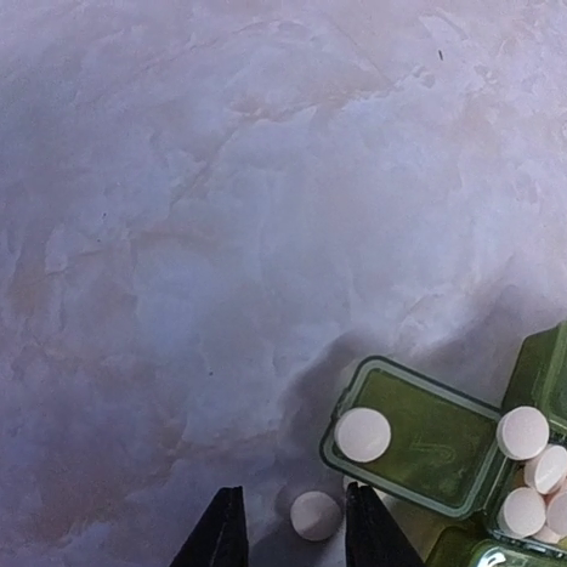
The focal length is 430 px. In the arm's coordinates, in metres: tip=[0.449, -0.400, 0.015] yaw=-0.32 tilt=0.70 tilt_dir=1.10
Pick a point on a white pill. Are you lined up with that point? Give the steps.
White pill: at (363, 431)
Spot straight below the gripper: (293, 499)
Gap right in the image ~ 0.014 m
Gap up in the image ~ 0.017 m
Image right, in the arm's axes = (cos(yaw), sin(yaw)) = (cos(-0.32), sin(-0.32)) = (0.949, -0.315)
Image up, in the arm's axes = (-sin(yaw), cos(yaw)) = (0.315, 0.949)
Move = gap right * image right + gap up * image up = 0.014 * (0.949, -0.315) + 0.017 * (0.315, 0.949) = (0.019, 0.012) m
Goal = tip + move = (0.449, -0.400) + (0.019, 0.012) = (0.468, -0.388) m
Length of the move = sqrt(0.019**2 + 0.012**2) = 0.022 m
Lined up (within 0.02 m)? 0.022 >= 0.02, so no
